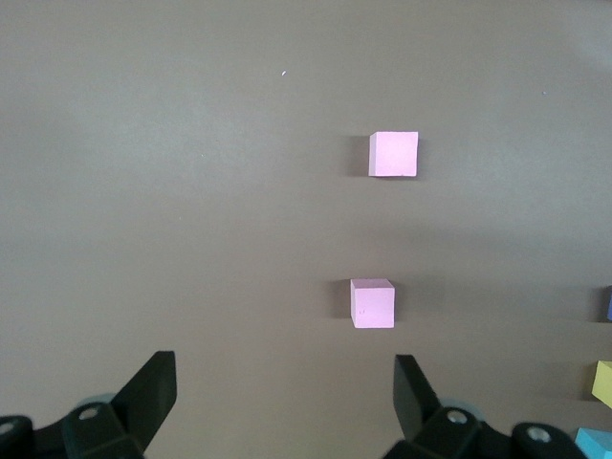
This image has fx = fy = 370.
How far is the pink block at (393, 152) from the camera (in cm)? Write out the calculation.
True size ≈ 6.2 cm
Edge pixels: (393, 132), (393, 176)
Apparent size = 176 - 132 = 44 px
Depth = focal length * true size / apparent size = 370 * 6.2 / 44 = 52.1 cm
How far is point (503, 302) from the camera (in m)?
0.624
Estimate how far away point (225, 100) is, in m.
0.578
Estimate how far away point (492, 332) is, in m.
0.631
